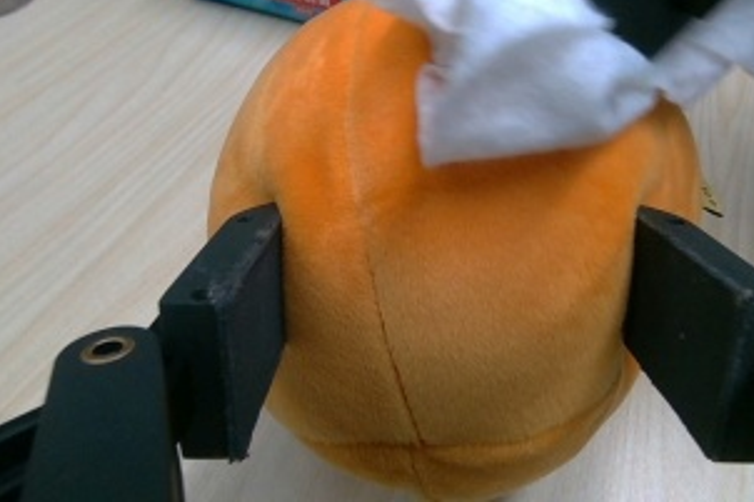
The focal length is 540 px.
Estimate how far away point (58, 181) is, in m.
0.24
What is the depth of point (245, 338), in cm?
7.0
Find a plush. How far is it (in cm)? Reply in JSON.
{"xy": [458, 373], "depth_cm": 7.9}
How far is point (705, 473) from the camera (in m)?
0.16
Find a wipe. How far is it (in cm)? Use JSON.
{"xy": [538, 83], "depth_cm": 8.0}
